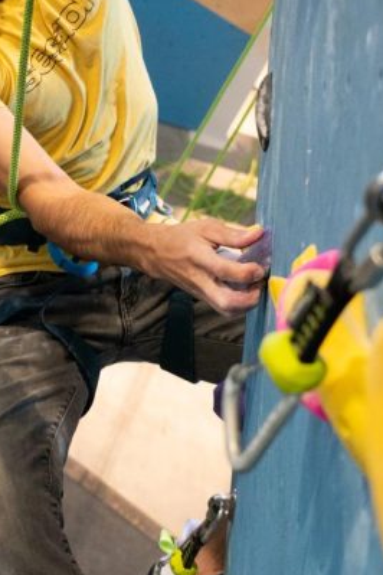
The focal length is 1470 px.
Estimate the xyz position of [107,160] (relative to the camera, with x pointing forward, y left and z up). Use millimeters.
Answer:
(1970, 113, 170)

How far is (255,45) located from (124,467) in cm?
92

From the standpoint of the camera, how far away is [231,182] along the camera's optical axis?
3.45 m

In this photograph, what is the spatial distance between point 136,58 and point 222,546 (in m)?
0.68

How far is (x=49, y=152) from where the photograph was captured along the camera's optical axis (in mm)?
1915

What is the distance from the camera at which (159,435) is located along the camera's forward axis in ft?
9.60

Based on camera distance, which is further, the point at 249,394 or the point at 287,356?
the point at 249,394

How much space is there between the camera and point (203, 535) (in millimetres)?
1556

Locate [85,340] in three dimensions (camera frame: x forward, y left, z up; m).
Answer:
(1.90, 0.14, -0.07)

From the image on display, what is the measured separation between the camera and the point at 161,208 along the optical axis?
209 cm

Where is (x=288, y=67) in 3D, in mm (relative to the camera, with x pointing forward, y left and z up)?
(1307, -87, 196)

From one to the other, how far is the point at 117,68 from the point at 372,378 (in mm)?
1375

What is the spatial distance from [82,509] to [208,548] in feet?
2.55

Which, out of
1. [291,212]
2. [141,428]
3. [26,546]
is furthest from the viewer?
[141,428]

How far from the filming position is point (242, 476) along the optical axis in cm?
139

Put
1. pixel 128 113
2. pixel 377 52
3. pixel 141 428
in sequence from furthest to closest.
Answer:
pixel 141 428 → pixel 128 113 → pixel 377 52

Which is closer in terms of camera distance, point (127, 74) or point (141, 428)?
point (127, 74)

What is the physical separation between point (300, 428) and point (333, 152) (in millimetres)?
191

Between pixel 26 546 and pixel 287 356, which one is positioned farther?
pixel 26 546

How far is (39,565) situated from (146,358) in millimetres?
427

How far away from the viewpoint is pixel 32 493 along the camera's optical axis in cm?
167

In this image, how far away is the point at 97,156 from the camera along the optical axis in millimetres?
1945

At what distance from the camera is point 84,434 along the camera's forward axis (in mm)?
2866
